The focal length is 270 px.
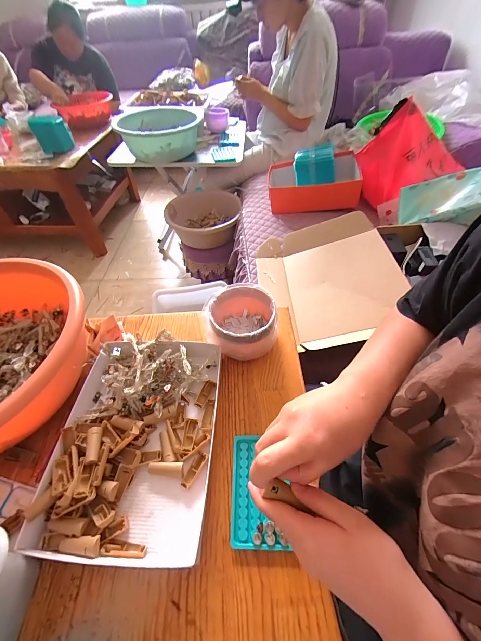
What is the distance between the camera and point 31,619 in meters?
0.302

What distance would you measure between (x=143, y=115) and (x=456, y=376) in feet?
4.857

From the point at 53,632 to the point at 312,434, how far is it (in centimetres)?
37.0

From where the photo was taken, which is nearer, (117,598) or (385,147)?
(117,598)

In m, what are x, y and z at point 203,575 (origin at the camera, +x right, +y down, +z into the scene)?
(-0.044, 0.301, 0.324)

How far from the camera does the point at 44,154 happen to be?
1329 mm

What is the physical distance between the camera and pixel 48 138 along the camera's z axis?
131.0cm

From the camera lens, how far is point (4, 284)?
0.509 meters

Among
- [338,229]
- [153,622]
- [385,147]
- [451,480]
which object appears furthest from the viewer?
[385,147]

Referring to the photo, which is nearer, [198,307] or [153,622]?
[153,622]

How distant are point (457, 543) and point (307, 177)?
108.1 cm

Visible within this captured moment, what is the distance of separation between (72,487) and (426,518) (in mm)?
387

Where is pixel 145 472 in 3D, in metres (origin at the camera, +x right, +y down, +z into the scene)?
(-0.135, 0.217, 0.390)

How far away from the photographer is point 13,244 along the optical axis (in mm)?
1671

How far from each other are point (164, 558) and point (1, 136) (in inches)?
71.14

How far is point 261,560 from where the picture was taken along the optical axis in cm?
33.0

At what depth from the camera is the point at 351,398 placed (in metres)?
0.257

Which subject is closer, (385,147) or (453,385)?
(453,385)

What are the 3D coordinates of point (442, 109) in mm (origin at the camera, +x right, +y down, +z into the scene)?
(958, -1001, 1300)

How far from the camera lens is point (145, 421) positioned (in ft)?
1.375

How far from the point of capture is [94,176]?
1793 mm

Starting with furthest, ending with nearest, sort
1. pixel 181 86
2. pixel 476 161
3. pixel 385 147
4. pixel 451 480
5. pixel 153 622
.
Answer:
pixel 181 86 > pixel 476 161 > pixel 385 147 > pixel 153 622 > pixel 451 480

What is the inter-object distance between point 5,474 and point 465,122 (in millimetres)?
1891
